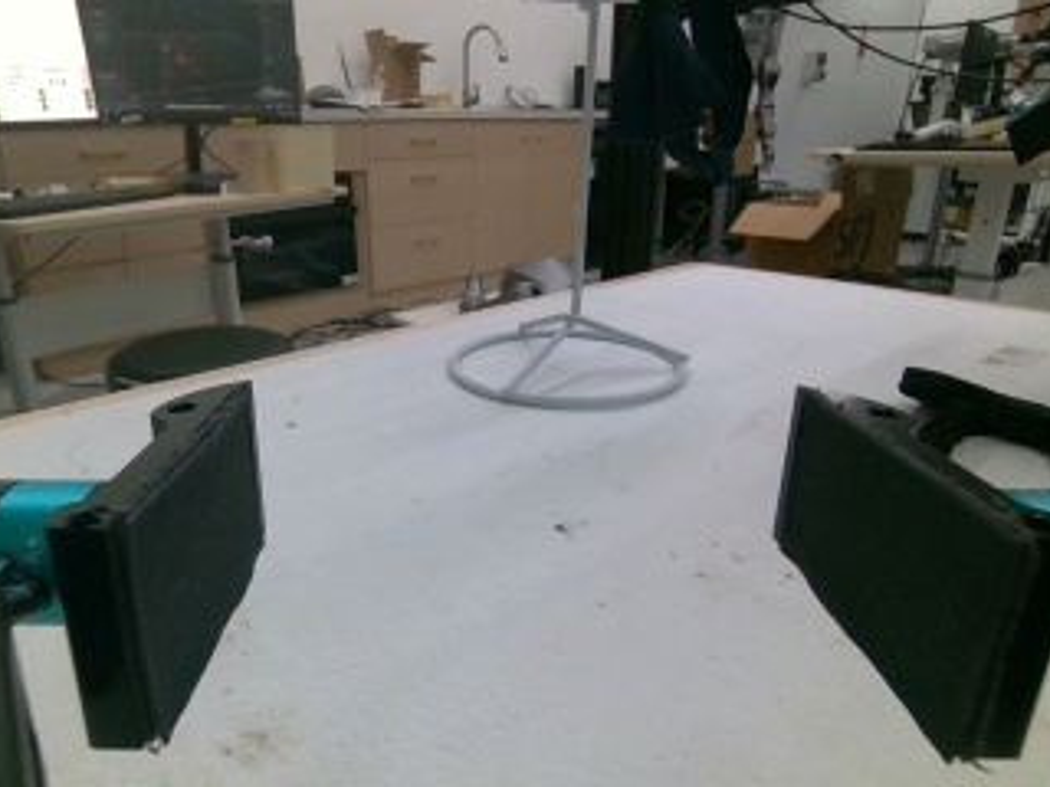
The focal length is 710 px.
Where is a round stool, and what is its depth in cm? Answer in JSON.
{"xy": [191, 352], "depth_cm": 121.7}
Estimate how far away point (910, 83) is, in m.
3.891
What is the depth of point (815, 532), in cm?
9.2
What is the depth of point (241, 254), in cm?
269.6
